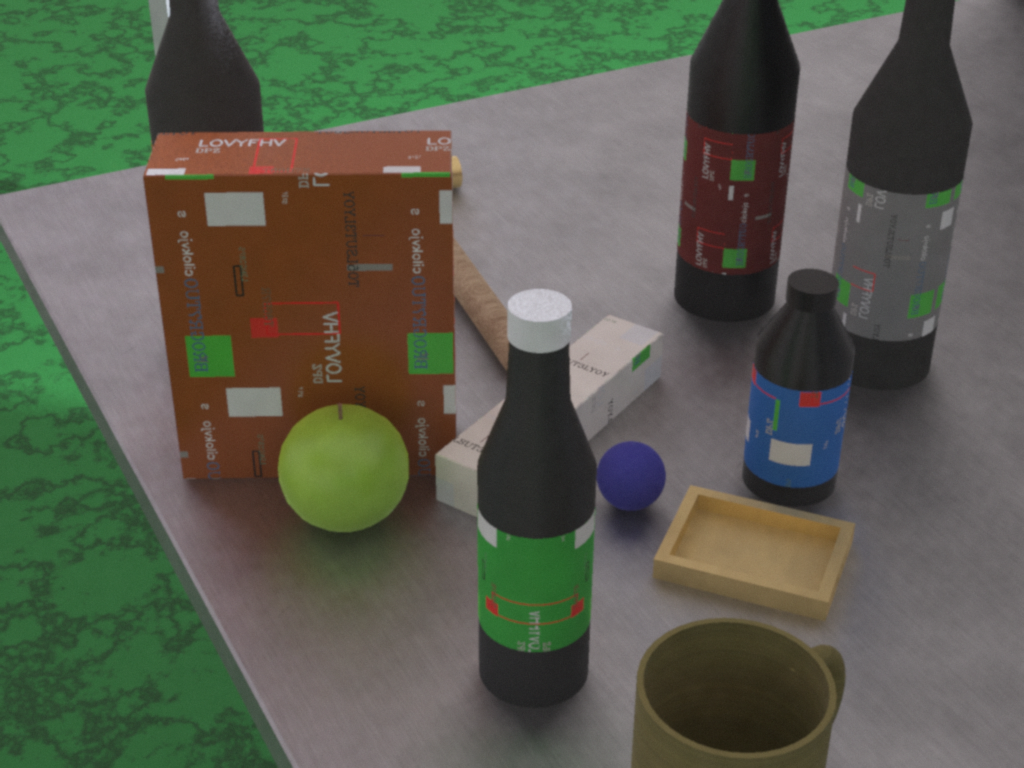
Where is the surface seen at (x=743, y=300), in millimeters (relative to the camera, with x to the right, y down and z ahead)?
(169, -61, 1182)

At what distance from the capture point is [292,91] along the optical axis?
3429mm

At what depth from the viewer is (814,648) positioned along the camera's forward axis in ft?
2.514

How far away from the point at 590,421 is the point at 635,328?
0.091 m

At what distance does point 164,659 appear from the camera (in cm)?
198.6

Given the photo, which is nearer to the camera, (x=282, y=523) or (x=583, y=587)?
(x=583, y=587)

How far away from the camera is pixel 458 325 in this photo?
3.889 ft

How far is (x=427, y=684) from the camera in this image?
0.876 metres

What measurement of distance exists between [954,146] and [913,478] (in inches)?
8.33

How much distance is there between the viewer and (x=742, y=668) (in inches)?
30.53

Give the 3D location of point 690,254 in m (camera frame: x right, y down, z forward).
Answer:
(0.130, -0.094, 1.178)

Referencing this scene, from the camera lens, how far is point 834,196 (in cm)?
136.1

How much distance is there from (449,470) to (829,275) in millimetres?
256

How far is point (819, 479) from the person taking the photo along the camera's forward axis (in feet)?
3.280

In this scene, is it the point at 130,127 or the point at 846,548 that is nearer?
the point at 846,548

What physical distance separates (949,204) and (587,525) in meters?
0.389

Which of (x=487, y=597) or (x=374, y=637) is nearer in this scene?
(x=487, y=597)
